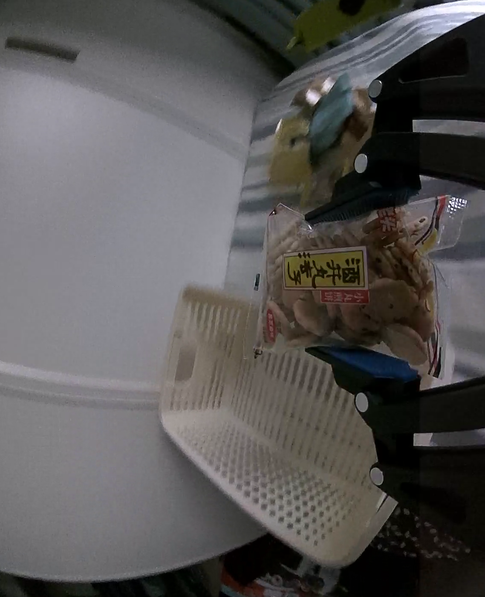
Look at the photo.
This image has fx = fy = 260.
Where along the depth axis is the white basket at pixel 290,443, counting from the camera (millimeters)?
276
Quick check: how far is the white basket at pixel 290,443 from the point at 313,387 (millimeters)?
78
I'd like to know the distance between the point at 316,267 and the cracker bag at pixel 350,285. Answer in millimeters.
16
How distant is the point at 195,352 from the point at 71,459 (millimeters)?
232
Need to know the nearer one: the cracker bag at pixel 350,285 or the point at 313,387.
cracker bag at pixel 350,285
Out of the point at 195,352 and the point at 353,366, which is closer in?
point at 353,366
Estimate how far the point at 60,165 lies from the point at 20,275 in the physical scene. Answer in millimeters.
139
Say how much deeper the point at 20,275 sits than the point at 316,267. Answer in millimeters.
115
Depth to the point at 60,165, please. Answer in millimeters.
232
